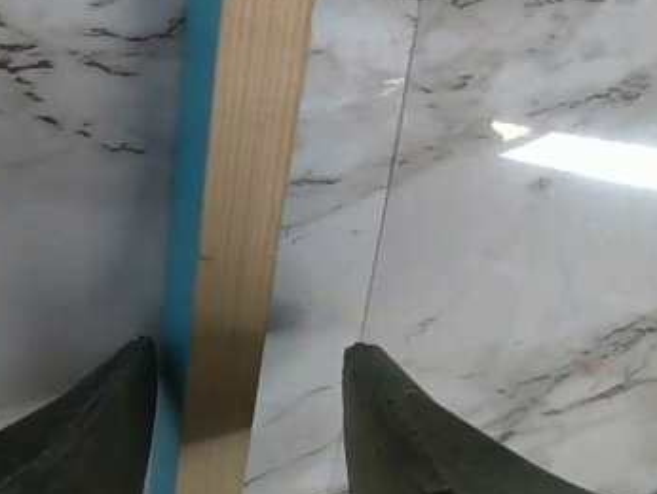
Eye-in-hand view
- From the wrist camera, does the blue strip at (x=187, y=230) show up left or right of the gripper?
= left
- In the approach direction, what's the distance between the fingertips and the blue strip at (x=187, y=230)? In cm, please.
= 0.6
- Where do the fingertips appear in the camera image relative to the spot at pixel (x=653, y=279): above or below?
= below
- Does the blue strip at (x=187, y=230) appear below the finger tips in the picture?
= no
